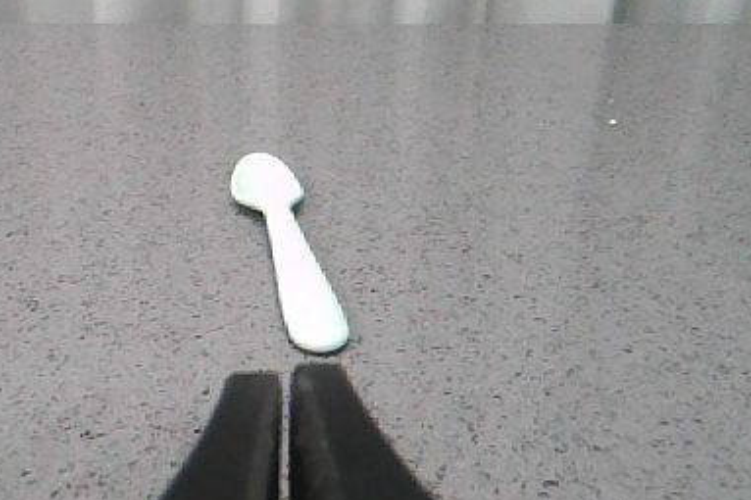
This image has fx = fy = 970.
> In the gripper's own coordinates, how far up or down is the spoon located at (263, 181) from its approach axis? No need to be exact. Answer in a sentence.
In the tool frame, the vertical correction needed to align with the spoon located at (263, 181) is 0.09 m down.
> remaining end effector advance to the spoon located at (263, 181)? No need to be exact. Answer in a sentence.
Moving straight along its axis, the tool tip reaches the level of the spoon located at (263, 181) after 0.32 m.
